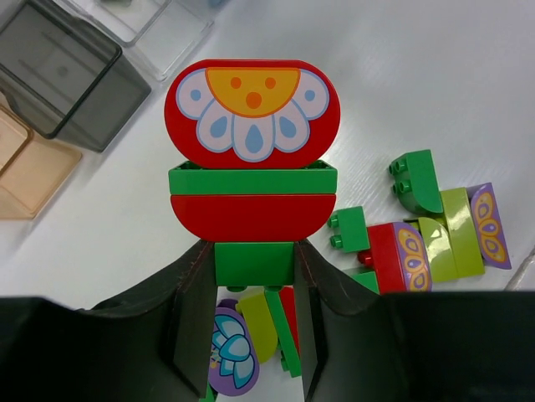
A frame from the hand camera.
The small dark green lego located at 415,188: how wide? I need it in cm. 3.5 centimetres
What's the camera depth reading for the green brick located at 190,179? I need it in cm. 12.0 centimetres
